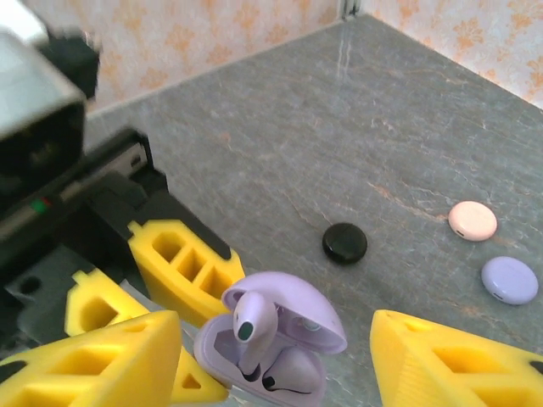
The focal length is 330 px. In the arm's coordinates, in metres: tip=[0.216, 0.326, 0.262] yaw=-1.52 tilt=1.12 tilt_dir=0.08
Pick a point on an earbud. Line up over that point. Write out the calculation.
Earbud: pixel (294, 373)
Spot straight below the gripper: (278, 335)
Error right in the image ~ 0.005 m
Error up in the image ~ -0.008 m
Image right, in the arm's axes = (cos(yaw), sin(yaw)) = (cos(-1.52), sin(-1.52)) = (0.051, -0.999)
Image up, in the arm's axes = (-sin(yaw), cos(yaw)) = (0.999, 0.051)
Move = error right * image right + error up * image up = 0.005 * (0.051, -0.999) + (-0.008) * (0.999, 0.051) = (-0.008, -0.005) m
Goal = tip + move = (0.216, 0.326) + (-0.008, -0.005) = (0.208, 0.321) m
Distance to move = sqrt((-0.008)**2 + (-0.005)**2) = 0.009 m
Lined up already (within 0.02 m)? 0.009 < 0.02, so yes
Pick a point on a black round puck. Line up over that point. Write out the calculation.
Black round puck: pixel (344, 239)
Spot straight below the gripper: (278, 335)
Error right in the image ~ 0.062 m
Error up in the image ~ 0.160 m
Image right, in the arm's axes = (cos(yaw), sin(yaw)) = (cos(-1.52), sin(-1.52)) = (0.051, -0.999)
Image up, in the arm's axes = (-sin(yaw), cos(yaw)) = (0.999, 0.051)
Move = error right * image right + error up * image up = 0.062 * (0.051, -0.999) + 0.160 * (0.999, 0.051) = (0.163, -0.054) m
Goal = tip + move = (0.216, 0.326) + (0.163, -0.054) = (0.379, 0.272) m
Distance to move = sqrt(0.163**2 + (-0.054)**2) = 0.172 m
Lined up already (within 0.02 m)? 0.172 >= 0.02, so no
